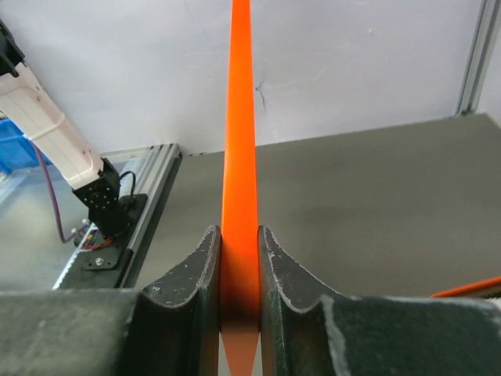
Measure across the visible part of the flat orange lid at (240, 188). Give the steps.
Actual size ≈ 1.6 cm
Edges: (222, 188), (256, 188)
Size in pixels = 256 − 222 = 34 px
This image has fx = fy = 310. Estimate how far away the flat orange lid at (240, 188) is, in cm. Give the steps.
Distance = focal length × actual size ÷ size in pixels = 310 × 1.6 ÷ 34 = 14.6 cm
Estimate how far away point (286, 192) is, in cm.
61.3
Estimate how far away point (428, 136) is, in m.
0.641
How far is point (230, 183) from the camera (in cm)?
14.6
